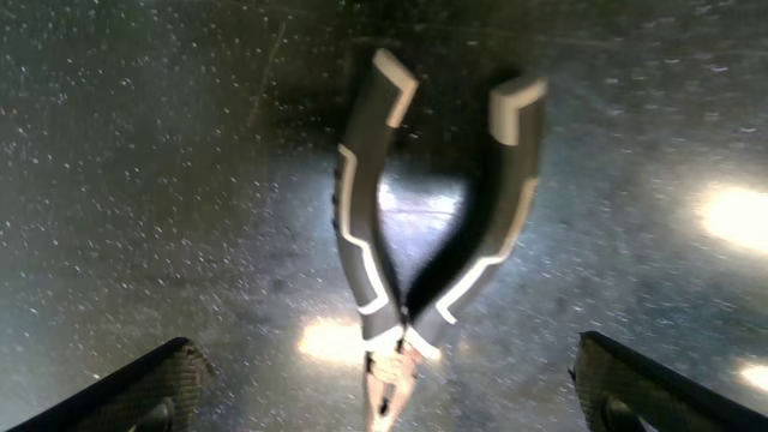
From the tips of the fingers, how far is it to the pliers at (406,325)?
0.05 m
